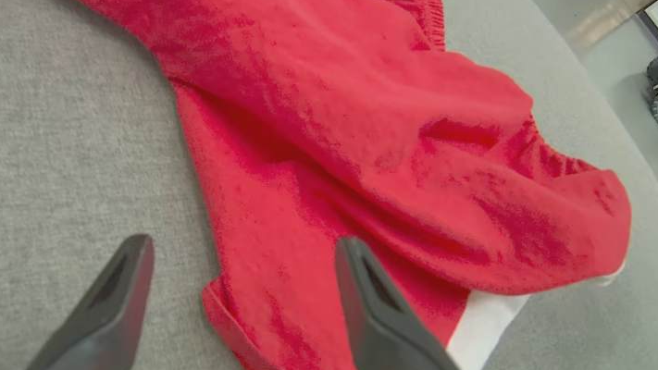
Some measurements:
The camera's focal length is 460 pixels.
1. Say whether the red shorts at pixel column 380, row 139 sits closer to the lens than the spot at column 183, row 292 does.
No.
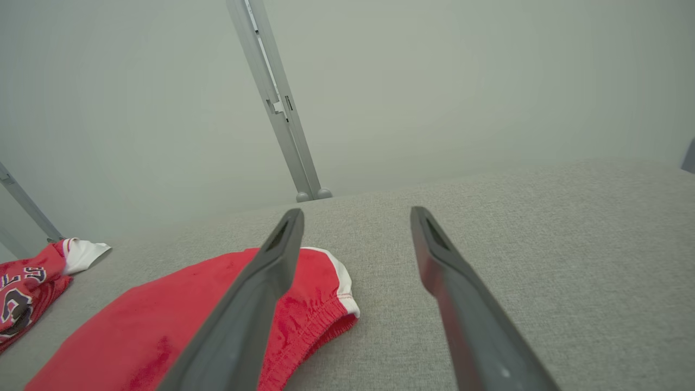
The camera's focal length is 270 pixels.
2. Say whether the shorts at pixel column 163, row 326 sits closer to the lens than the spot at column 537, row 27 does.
Yes.
